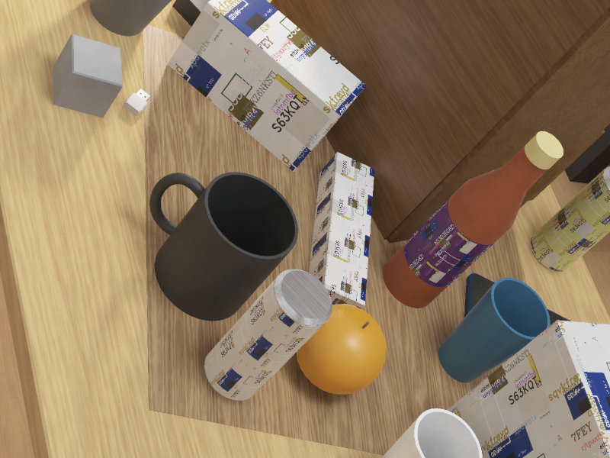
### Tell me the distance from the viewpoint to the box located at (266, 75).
1.26 m

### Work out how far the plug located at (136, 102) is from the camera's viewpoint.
1.24 m

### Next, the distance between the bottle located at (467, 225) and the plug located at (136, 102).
0.34 m

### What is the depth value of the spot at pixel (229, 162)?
1.27 m

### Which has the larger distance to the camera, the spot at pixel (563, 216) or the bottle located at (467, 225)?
the spot at pixel (563, 216)

